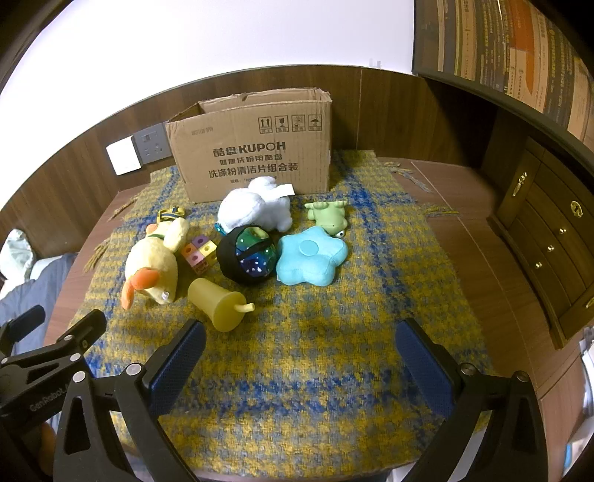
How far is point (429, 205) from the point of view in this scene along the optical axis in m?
0.344

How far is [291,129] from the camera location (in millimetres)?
267

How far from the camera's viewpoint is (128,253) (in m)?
0.288

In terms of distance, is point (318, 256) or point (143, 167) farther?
point (143, 167)

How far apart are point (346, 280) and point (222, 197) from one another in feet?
0.781

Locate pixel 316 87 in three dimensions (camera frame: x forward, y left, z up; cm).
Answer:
(35.4, -3.2, 32.2)

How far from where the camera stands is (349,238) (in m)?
0.284

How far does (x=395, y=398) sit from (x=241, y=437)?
135mm

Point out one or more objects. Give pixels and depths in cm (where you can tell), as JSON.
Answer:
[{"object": "green frog", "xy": [328, 217], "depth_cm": 27.4}, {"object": "open cardboard box", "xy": [252, 148], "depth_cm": 28.6}, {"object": "white plush", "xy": [256, 207], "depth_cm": 21.3}, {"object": "blue star cushion", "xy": [312, 259], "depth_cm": 23.4}, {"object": "wooden drawer cabinet", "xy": [549, 237]}, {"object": "black sparkly ball", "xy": [248, 256], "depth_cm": 21.2}]

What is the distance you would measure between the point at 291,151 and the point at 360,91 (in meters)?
0.235

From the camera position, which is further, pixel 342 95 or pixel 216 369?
pixel 342 95

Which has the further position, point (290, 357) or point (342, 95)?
point (342, 95)

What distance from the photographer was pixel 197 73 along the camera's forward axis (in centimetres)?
32.8

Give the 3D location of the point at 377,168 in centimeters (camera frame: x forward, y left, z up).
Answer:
(41.3, -15.3, 17.1)

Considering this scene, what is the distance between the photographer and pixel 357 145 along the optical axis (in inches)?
17.82

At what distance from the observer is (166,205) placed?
0.362m

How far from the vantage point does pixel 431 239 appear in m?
0.276

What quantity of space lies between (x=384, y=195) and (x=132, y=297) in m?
0.376
